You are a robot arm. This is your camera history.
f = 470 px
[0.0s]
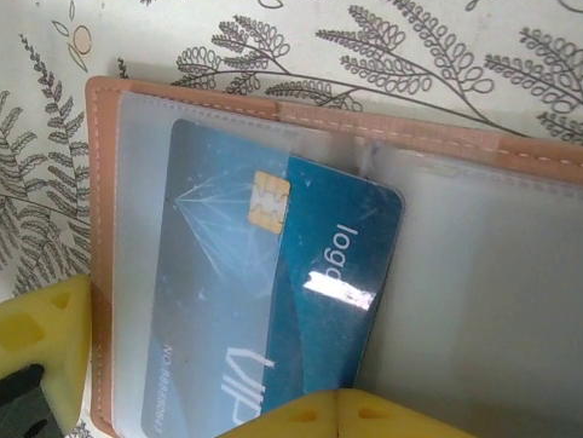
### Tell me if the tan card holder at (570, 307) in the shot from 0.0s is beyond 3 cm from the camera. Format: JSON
{"answer": true}

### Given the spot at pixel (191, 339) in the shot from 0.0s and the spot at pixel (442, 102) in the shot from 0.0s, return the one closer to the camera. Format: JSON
{"answer": "spot at pixel (442, 102) in the shot from 0.0s"}

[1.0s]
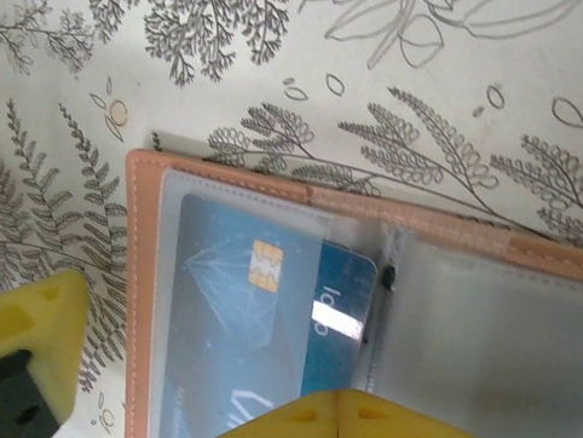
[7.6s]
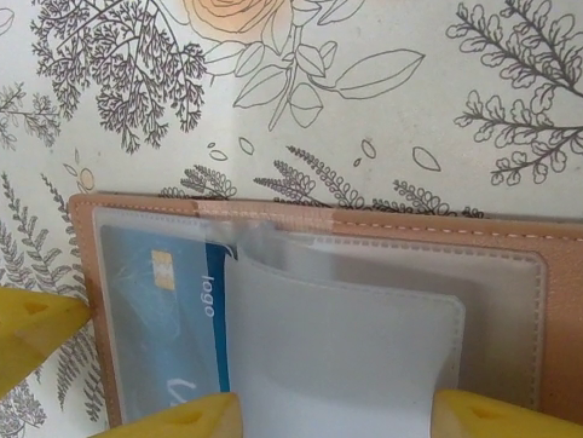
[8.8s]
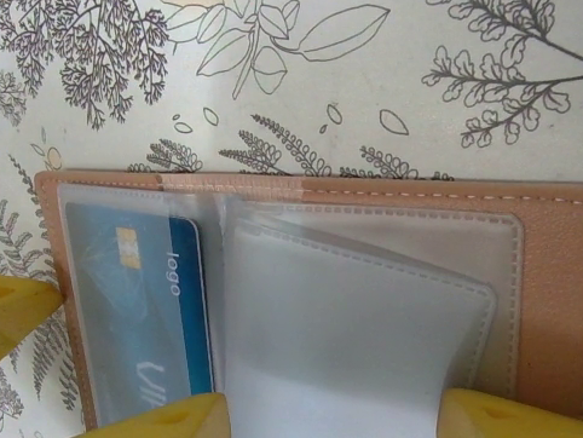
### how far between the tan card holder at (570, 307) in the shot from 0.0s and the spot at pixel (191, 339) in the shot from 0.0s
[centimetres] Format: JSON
{"answer_cm": 8.4}

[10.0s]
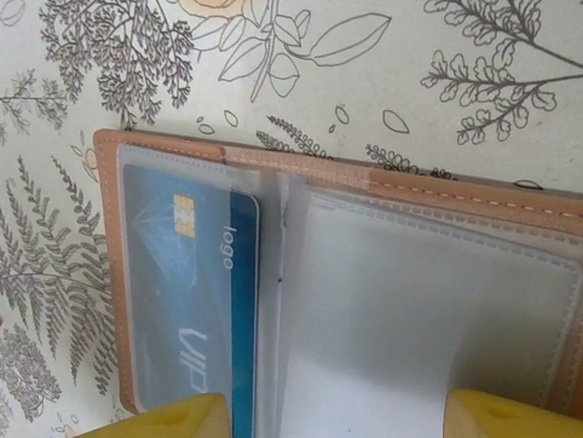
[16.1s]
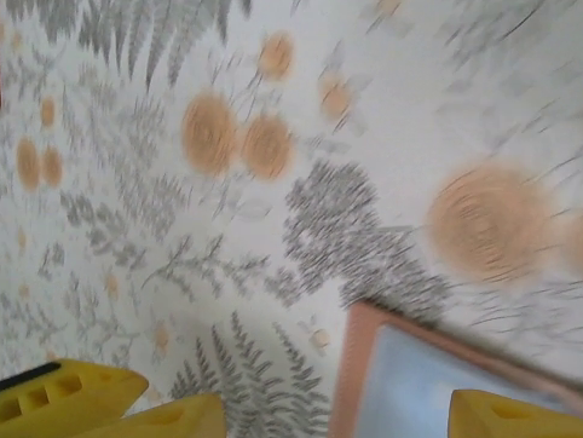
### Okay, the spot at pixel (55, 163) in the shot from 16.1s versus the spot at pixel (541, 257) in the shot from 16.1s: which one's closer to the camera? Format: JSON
{"answer": "spot at pixel (541, 257) in the shot from 16.1s"}

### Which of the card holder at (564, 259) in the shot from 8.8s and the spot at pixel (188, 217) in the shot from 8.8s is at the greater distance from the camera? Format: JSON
{"answer": "spot at pixel (188, 217) in the shot from 8.8s"}

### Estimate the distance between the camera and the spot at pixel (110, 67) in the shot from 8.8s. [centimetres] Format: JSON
{"answer_cm": 13.5}

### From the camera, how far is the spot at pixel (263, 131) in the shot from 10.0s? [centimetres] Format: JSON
{"answer_cm": 12.1}

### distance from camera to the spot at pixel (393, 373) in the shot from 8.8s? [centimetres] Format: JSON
{"answer_cm": 9.7}

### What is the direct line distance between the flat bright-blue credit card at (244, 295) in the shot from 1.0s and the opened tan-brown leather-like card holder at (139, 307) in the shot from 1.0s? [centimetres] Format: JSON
{"answer_cm": 4.4}

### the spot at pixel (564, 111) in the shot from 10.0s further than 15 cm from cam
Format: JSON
{"answer": false}

